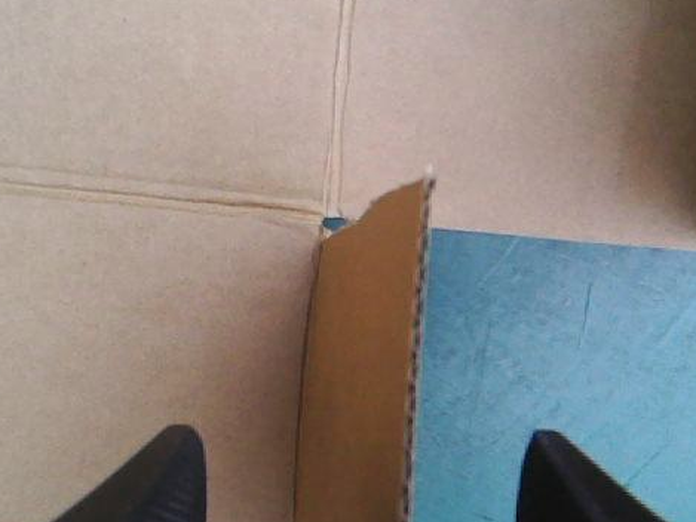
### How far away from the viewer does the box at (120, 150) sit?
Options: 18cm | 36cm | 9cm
18cm

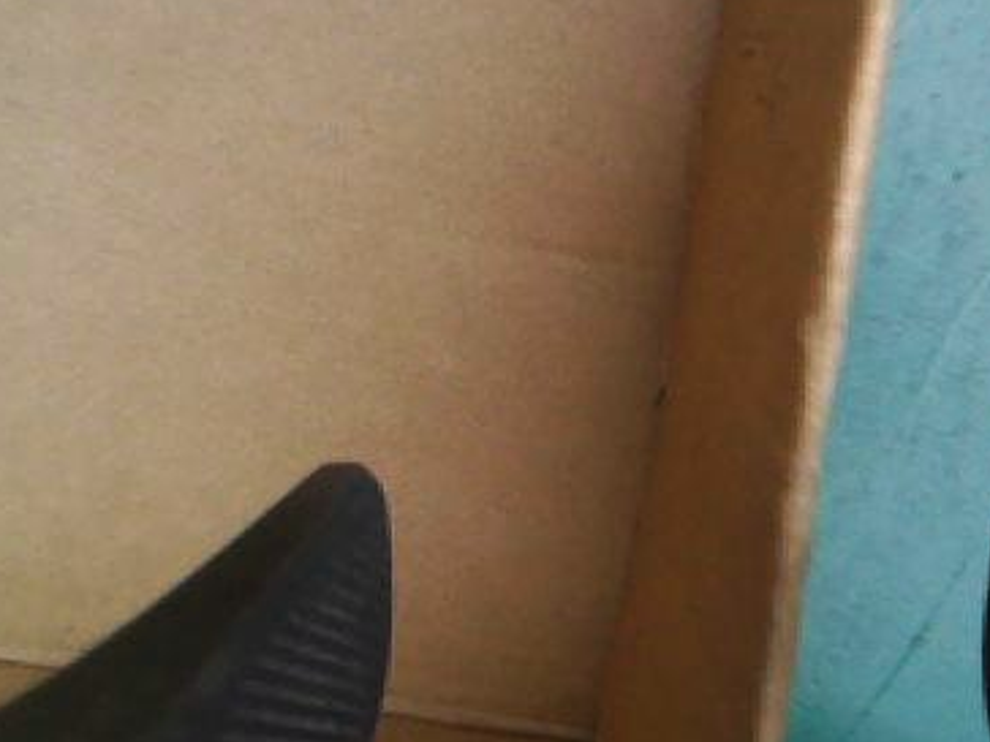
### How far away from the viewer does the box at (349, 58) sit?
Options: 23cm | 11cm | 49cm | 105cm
23cm

